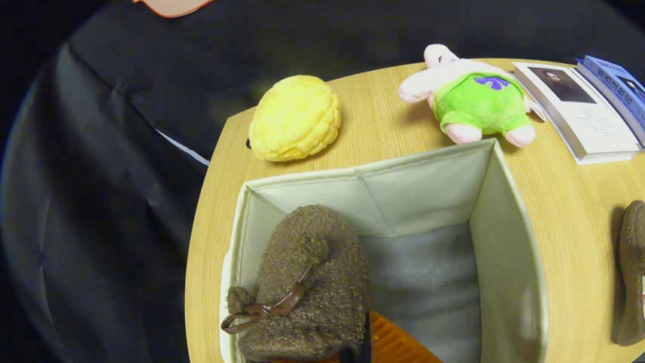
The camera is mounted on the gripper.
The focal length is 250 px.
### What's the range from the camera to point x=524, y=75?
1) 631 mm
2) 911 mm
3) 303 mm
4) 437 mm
3) 303 mm

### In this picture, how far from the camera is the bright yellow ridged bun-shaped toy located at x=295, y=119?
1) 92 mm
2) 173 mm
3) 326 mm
3) 326 mm

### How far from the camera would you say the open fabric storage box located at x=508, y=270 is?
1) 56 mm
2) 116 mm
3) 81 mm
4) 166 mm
2) 116 mm

